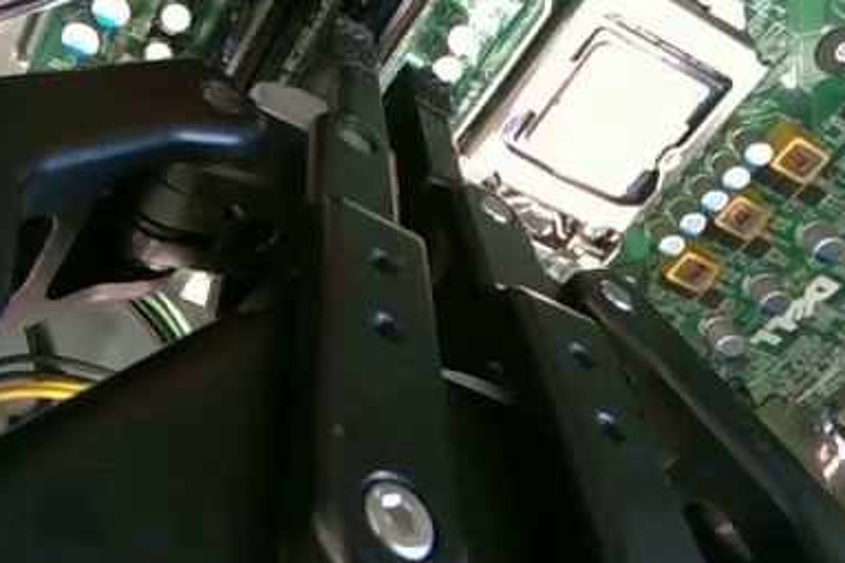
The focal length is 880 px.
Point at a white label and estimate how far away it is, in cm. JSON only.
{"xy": [821, 290], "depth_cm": 22.4}
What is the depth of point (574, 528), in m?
0.073
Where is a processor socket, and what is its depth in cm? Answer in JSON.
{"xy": [625, 91], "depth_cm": 18.9}
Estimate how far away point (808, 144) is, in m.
0.197
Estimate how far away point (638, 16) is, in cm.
18.1
